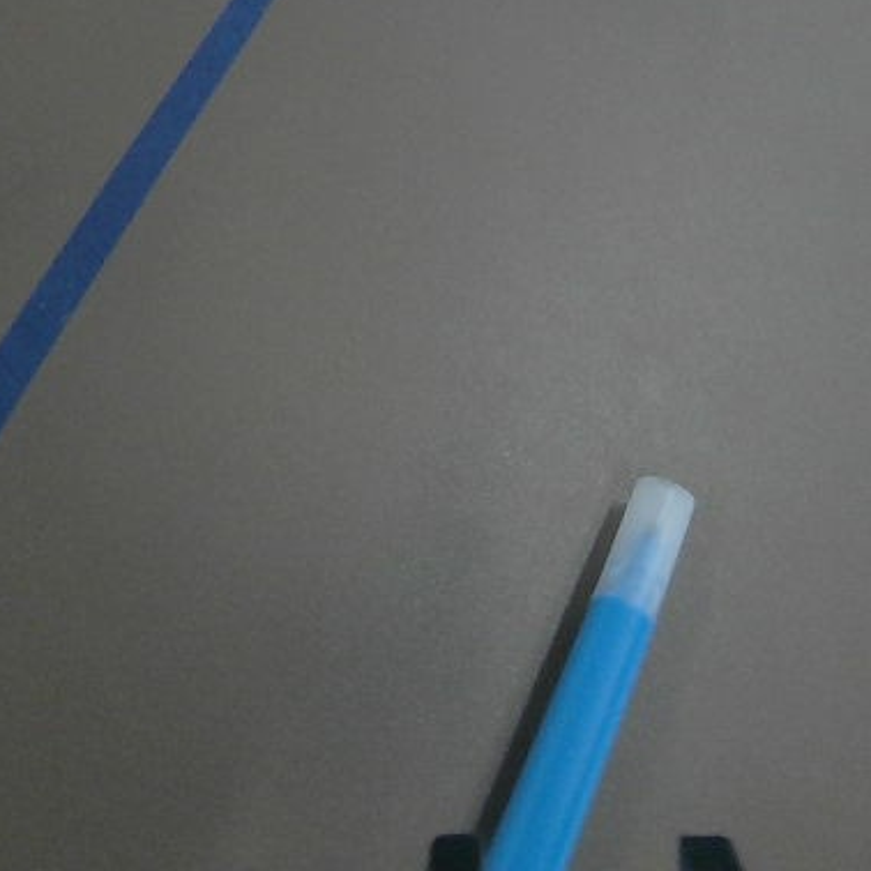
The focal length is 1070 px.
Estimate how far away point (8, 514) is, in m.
0.220
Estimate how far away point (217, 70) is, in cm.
29.7
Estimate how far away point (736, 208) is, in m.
0.342
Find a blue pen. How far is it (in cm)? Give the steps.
Position in the image: (551, 796)
Opposite edges: (565, 671), (629, 697)
Apparent size = √((629 - 565)² + (697 - 671)²) = 69 px
True size ≈ 1.5 cm
Distance = focal length × true size / apparent size = 1070 × 1.5 / 69 = 23.3 cm
